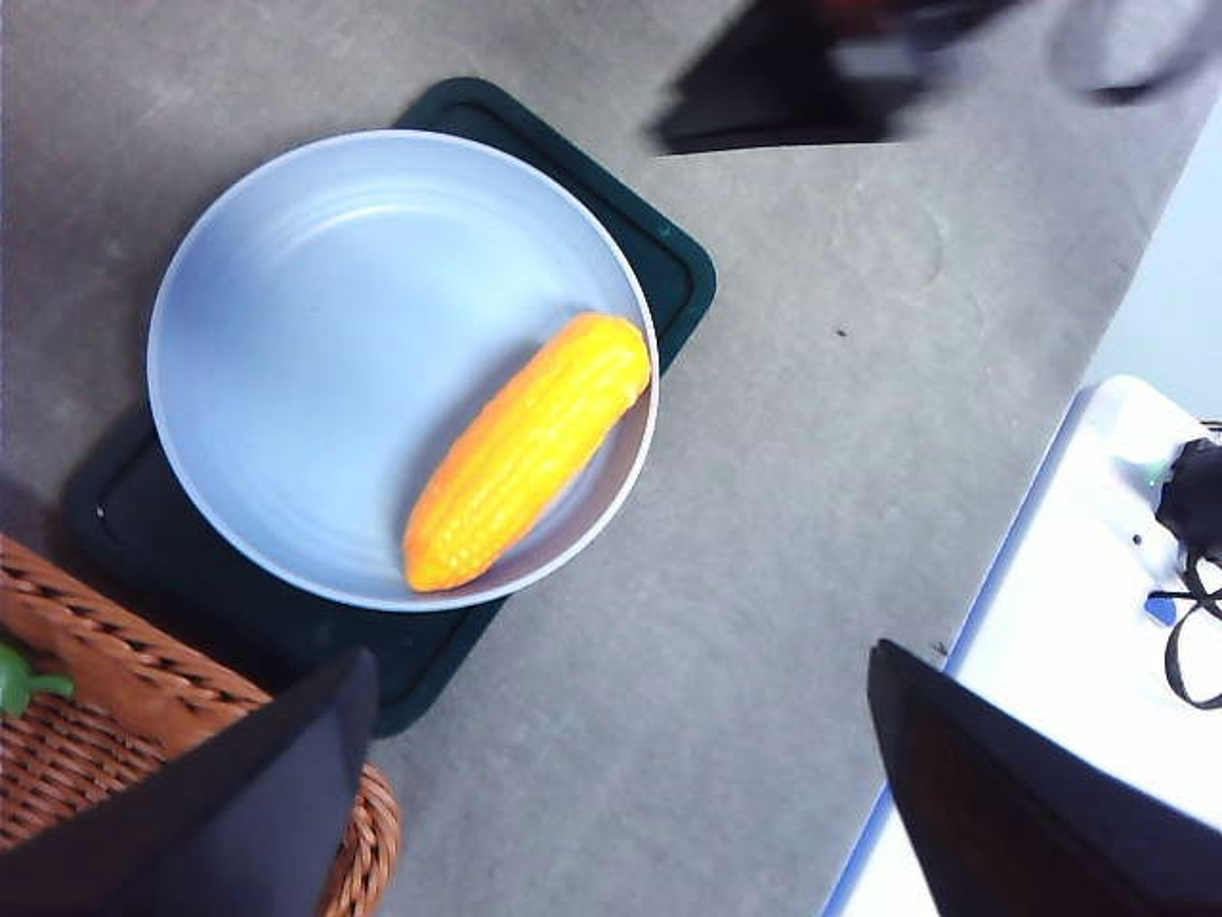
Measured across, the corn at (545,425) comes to 5 cm.
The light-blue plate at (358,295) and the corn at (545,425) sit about 11 cm from each other.
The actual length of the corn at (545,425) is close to 14 cm.
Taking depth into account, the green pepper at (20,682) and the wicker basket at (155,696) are 4 cm apart.
